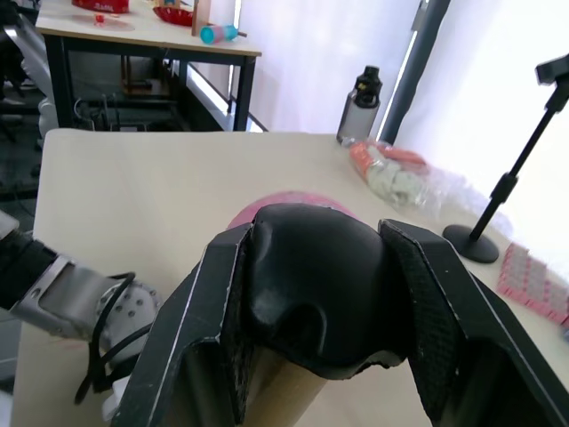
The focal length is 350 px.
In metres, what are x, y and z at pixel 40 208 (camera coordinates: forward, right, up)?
(0.522, -0.370, 0.004)

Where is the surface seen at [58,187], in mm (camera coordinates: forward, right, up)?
(572, -376, 39)

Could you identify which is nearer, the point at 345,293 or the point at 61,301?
the point at 345,293

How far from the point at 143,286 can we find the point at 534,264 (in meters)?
0.650

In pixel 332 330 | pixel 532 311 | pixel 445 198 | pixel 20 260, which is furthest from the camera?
pixel 445 198

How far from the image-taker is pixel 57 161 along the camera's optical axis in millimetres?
633

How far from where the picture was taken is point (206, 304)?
0.205 feet

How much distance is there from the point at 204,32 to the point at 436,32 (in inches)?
39.54

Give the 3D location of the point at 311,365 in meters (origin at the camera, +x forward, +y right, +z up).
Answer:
(0.065, 0.005, -0.029)

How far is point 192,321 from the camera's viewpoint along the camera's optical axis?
60mm

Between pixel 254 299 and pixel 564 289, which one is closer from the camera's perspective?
pixel 254 299

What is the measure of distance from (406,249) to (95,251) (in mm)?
486

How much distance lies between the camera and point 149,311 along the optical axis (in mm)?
315

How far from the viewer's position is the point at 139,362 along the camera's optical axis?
5.7 cm

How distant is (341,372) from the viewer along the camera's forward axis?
6.5 centimetres

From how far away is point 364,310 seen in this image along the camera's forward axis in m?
0.070

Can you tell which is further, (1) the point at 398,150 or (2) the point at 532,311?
(1) the point at 398,150

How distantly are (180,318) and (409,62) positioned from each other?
3.687 feet

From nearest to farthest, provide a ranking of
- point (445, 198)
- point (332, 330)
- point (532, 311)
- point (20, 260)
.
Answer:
point (332, 330), point (20, 260), point (532, 311), point (445, 198)

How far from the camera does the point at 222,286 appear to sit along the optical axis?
6.6cm

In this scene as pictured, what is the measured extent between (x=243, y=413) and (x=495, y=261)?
68.2 cm

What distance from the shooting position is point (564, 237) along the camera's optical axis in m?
0.727

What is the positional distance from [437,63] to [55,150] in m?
0.971
